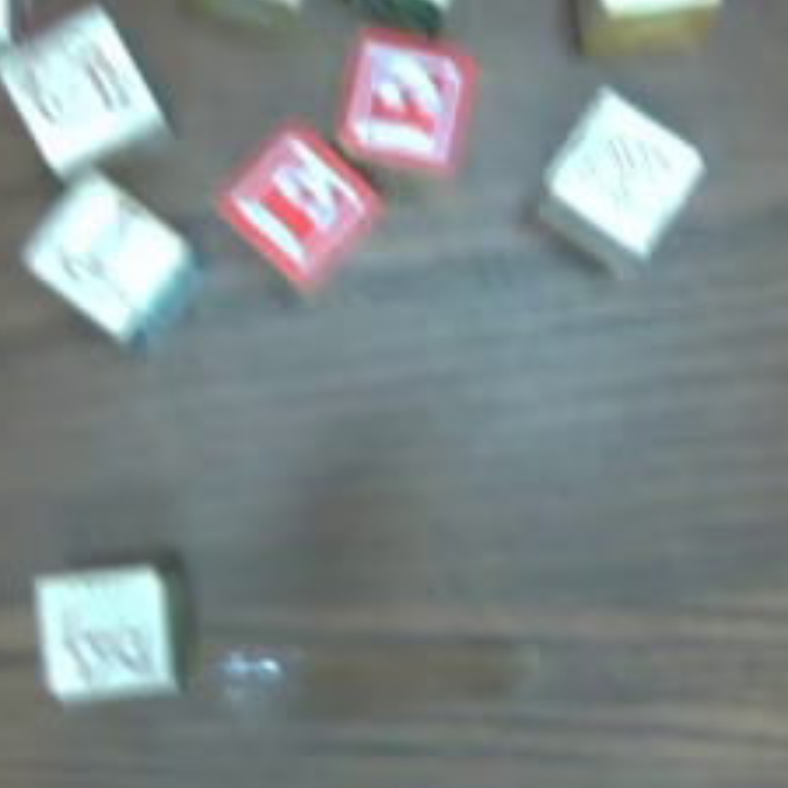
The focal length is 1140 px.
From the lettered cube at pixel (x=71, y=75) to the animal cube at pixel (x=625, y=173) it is 137 millimetres.
